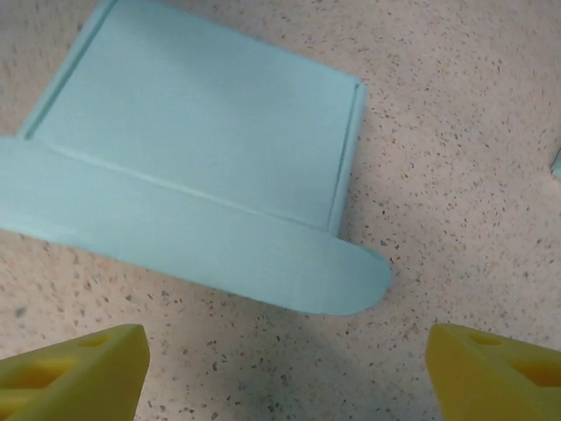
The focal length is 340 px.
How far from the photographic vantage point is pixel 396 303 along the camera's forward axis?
21.0 cm

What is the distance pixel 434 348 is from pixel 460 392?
0.044 ft

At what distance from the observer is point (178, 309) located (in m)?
0.179

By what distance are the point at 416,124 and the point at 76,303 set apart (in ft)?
0.817

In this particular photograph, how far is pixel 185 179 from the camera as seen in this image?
0.525 feet

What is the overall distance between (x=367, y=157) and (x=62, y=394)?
21.5 cm

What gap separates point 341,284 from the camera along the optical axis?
158 mm

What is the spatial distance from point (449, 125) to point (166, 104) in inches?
8.31

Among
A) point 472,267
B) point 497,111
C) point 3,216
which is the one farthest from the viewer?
point 497,111

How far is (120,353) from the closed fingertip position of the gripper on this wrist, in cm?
4.2

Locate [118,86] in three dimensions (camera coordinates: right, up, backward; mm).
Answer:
(-80, 63, -167)

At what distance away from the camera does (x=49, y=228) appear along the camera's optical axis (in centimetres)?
13.8

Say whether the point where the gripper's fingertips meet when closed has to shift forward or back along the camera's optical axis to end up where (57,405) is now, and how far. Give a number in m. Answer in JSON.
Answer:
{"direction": "back", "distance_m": 0.033}

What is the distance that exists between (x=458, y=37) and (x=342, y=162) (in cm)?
21.6

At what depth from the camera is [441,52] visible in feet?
0.952

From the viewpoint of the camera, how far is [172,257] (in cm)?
14.6

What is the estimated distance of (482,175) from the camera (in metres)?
0.258

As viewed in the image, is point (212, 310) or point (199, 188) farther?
point (212, 310)

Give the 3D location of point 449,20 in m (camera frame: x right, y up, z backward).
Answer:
(0.151, 0.174, -0.306)

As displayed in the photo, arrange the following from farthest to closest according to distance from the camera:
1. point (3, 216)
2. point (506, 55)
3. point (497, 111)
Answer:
1. point (506, 55)
2. point (497, 111)
3. point (3, 216)

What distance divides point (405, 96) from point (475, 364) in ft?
0.770

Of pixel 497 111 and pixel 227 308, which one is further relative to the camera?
pixel 497 111

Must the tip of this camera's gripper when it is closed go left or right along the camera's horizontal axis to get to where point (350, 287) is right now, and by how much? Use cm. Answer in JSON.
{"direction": "right", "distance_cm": 3.0}

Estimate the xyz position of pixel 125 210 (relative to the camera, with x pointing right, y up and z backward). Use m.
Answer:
(-0.067, 0.002, -0.147)

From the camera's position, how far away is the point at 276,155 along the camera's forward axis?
0.175 meters

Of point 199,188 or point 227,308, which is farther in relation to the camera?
point 227,308

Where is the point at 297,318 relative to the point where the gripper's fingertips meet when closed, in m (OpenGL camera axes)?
(0.007, -0.024, -0.099)
